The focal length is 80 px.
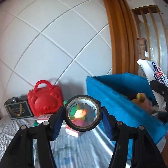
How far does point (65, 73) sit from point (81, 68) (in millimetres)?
165

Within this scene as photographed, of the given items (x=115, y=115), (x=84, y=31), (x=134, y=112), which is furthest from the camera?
(x=84, y=31)

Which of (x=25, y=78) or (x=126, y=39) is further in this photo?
(x=126, y=39)

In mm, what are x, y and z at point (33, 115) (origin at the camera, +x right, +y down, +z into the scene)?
(-441, 270, 552)

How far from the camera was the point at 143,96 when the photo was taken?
0.24 m

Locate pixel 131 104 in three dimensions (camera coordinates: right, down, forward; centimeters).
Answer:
(13.7, 5.9, 19.4)

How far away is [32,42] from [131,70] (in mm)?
1111

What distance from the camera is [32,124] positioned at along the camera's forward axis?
46.4cm

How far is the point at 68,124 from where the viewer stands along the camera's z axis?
9.3 cm

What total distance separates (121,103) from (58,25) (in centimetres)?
76.0

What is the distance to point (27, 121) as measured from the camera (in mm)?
484

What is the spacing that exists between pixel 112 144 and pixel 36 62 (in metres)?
0.80

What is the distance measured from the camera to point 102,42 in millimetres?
779

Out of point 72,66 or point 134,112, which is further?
point 72,66

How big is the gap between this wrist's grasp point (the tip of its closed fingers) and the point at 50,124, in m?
0.07

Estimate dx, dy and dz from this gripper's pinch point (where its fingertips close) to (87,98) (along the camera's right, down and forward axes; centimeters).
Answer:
(0.9, -1.9, -1.6)

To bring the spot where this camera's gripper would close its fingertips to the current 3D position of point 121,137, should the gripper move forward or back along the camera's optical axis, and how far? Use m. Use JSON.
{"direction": "back", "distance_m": 0.077}

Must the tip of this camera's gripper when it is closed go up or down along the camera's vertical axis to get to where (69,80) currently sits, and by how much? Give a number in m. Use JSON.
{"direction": "up", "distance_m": 0.071}

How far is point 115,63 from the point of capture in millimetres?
788

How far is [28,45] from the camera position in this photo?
49.7 centimetres

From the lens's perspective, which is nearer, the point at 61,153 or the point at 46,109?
the point at 61,153

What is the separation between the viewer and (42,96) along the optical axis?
51.2 cm

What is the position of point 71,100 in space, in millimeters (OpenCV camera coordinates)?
(-17, 23, 112)

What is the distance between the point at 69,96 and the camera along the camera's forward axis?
78.0 cm

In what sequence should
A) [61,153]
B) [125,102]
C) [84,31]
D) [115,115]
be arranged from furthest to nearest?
[84,31]
[61,153]
[115,115]
[125,102]

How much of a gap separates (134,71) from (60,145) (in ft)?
3.74

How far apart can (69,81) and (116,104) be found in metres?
0.56
